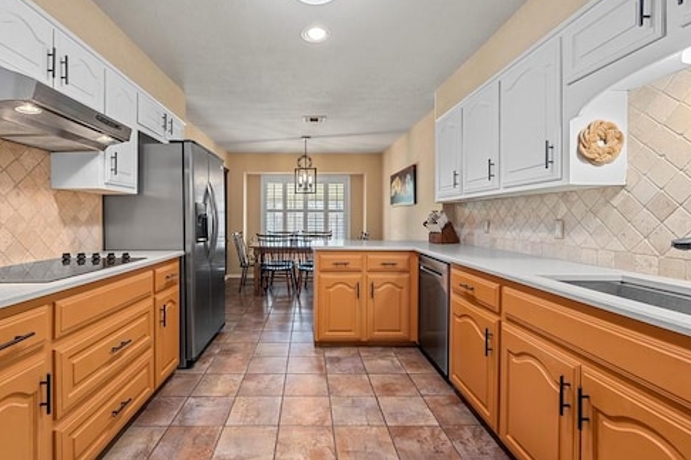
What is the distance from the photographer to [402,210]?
6034 mm

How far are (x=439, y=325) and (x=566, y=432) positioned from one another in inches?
54.7

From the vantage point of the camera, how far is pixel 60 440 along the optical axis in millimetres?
1359

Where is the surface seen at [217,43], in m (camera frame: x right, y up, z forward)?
(-0.92, 1.33, 2.65)

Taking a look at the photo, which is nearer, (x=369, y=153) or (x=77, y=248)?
(x=77, y=248)

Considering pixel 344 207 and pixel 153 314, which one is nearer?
pixel 153 314

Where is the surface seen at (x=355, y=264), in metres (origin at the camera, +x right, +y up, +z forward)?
(0.07, -0.29, 3.37)

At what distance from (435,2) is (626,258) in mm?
1683

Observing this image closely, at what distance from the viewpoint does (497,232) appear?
3.09 meters

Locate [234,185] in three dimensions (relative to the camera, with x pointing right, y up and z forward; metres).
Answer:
(-2.08, 0.83, 7.00)

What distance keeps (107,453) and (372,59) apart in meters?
3.05

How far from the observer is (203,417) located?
2145mm

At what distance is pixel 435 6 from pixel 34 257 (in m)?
2.69

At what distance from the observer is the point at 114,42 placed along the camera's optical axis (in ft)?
7.73

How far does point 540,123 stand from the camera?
6.82ft

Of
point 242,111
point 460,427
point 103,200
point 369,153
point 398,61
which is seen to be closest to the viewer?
point 460,427

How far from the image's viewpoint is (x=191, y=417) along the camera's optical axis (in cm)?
214

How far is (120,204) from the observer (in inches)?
106

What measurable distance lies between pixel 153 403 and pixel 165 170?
157 centimetres

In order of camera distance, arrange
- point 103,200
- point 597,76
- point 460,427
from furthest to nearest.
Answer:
point 103,200
point 460,427
point 597,76

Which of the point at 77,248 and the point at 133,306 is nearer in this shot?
the point at 133,306

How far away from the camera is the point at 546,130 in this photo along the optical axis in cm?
203

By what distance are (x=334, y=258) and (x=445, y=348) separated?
3.77 ft
